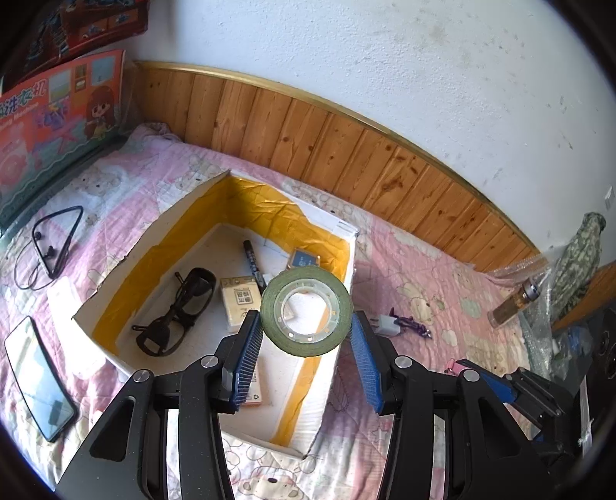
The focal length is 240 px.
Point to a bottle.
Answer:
(514, 304)

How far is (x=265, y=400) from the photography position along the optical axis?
25.2cm

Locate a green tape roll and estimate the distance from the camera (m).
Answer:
(307, 310), 0.363 m

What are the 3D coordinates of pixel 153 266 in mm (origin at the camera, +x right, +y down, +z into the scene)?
(-184, 15, 248)

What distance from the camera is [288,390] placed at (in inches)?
10.66

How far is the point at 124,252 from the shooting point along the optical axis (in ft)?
0.990

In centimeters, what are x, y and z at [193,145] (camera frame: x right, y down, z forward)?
(-29.4, -29.0, 53.5)

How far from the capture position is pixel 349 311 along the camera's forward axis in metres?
0.118

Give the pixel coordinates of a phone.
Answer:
(39,377)

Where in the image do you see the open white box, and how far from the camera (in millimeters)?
[146,256], 227 millimeters

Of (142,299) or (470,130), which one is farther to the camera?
(470,130)

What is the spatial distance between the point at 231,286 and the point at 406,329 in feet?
1.072

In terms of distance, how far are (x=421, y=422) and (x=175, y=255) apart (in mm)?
330

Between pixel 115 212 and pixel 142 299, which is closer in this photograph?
pixel 142 299

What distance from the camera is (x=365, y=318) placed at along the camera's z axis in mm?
110

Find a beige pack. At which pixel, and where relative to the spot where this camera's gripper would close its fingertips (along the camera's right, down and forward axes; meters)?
(241, 304), offset (-0.084, 0.031, 0.172)

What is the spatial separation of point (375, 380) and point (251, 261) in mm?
322

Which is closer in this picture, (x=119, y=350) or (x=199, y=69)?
(x=119, y=350)

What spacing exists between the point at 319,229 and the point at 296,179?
297 mm

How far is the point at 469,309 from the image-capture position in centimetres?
52.9

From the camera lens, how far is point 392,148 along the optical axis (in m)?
0.507

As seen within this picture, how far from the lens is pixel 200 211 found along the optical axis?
0.320 metres

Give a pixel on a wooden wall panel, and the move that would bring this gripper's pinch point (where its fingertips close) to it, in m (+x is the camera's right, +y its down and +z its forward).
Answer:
[347, 154], offset (0.104, -0.282, 0.411)
